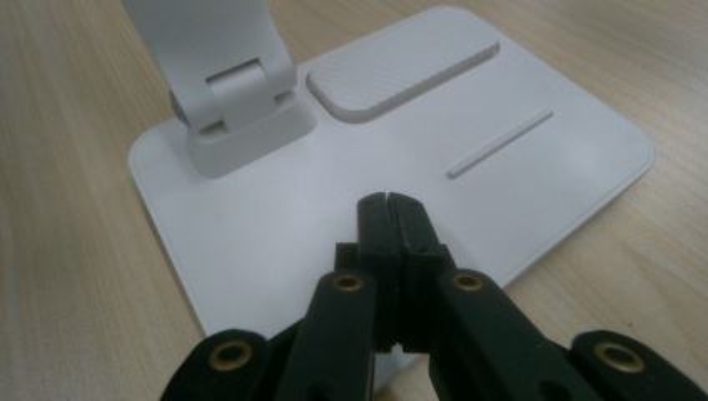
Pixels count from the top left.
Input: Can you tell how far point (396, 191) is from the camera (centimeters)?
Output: 12.7 centimetres.
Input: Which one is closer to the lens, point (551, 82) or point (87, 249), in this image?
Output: Point (87, 249).
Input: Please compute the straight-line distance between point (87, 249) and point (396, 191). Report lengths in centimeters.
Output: 11.5 centimetres.
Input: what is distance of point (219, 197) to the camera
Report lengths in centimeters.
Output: 12.6 centimetres.
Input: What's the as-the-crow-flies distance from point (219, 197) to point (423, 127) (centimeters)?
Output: 8.0 centimetres.
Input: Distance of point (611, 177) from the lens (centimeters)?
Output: 13.1 centimetres.
